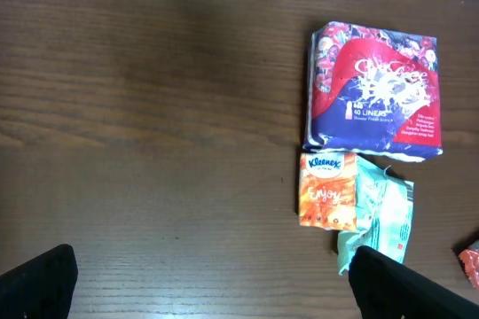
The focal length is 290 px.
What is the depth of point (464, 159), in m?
0.34
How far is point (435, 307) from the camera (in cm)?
6.0
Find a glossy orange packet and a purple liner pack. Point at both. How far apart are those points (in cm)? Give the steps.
Glossy orange packet: pixel (328, 168), depth ≈ 28.1 cm
Purple liner pack: pixel (373, 91), depth ≈ 26.4 cm
Difference across the image ≈ 8.0 cm
Depth difference = 28.1 - 26.4 = 1.7 cm
Straight-line distance = sqrt(difference across the image^2 + depth difference^2) = sqrt(8.0^2 + 1.7^2) = 8.2 cm
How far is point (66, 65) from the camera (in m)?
0.28
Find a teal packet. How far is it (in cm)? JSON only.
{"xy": [385, 193], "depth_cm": 28.6}
